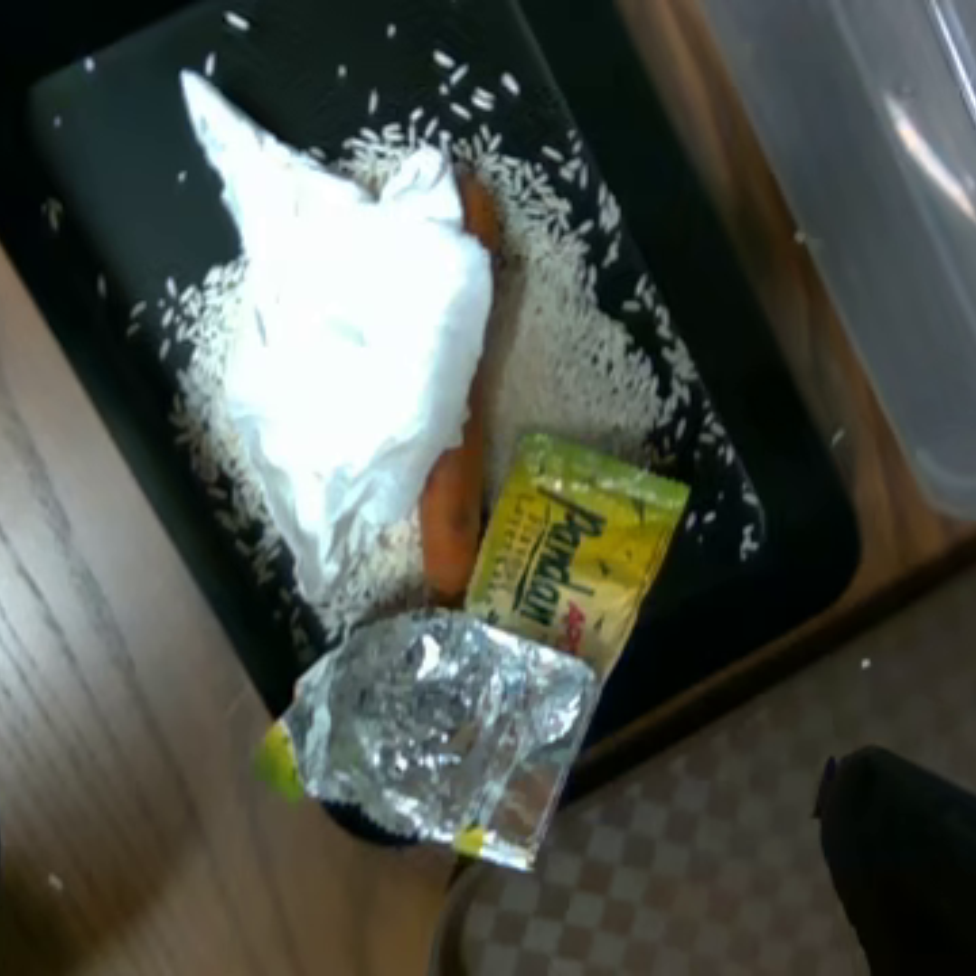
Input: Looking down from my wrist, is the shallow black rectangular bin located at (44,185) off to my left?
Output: Yes
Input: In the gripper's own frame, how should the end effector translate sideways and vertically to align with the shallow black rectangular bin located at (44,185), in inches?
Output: Aligning the claw with the shallow black rectangular bin located at (44,185) in the end effector's frame takes 4.3 inches left and 1.5 inches up.
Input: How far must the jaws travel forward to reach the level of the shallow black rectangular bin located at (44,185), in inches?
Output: Projected onto the approach axis, the distance from the fingertips to the shallow black rectangular bin located at (44,185) comes to 8.4 inches.
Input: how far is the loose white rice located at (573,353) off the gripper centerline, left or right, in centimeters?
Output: To be in line with the loose white rice located at (573,353), the fingertips should slide 5.7 centimeters right.
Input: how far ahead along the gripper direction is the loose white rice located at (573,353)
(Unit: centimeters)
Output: Measured along the approach axis, the fingertips are short of the loose white rice located at (573,353) by 21.3 centimeters.
